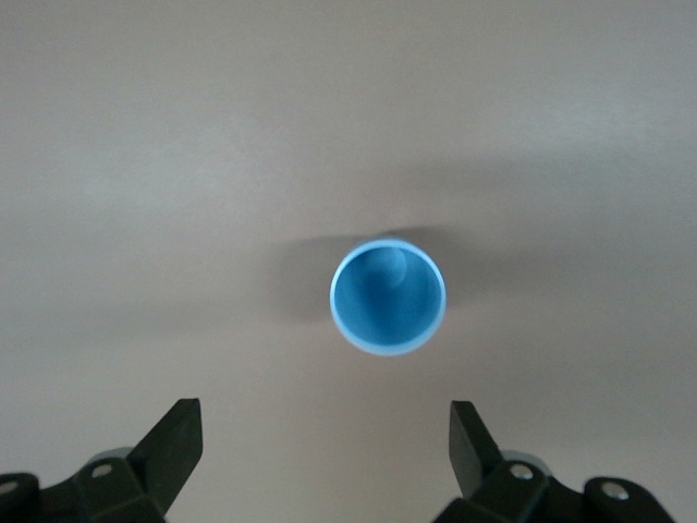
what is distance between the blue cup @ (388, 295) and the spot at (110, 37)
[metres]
0.312m

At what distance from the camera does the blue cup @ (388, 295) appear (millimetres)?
376mm

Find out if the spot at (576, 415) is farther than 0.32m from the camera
yes

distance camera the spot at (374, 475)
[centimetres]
42.2cm

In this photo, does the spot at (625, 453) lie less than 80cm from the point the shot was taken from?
yes

